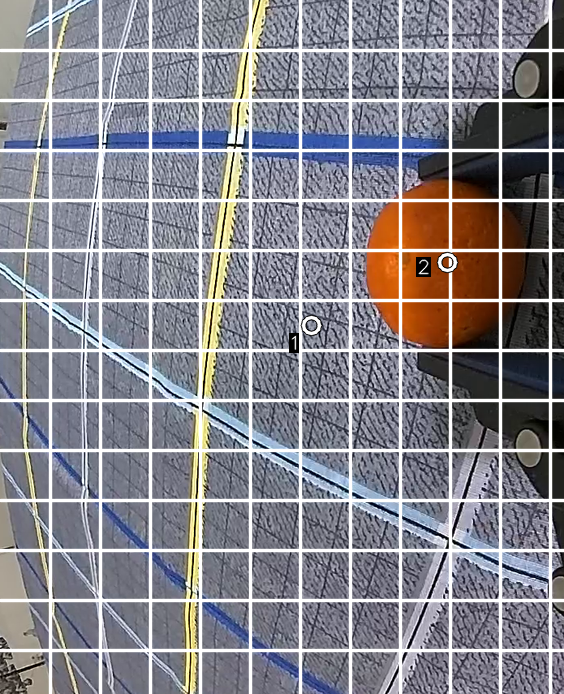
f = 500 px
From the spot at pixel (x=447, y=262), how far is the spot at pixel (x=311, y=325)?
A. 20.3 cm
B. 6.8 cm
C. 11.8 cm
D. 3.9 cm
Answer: B
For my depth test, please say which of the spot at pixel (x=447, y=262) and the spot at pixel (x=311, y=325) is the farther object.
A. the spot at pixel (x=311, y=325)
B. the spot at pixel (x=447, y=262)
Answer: A
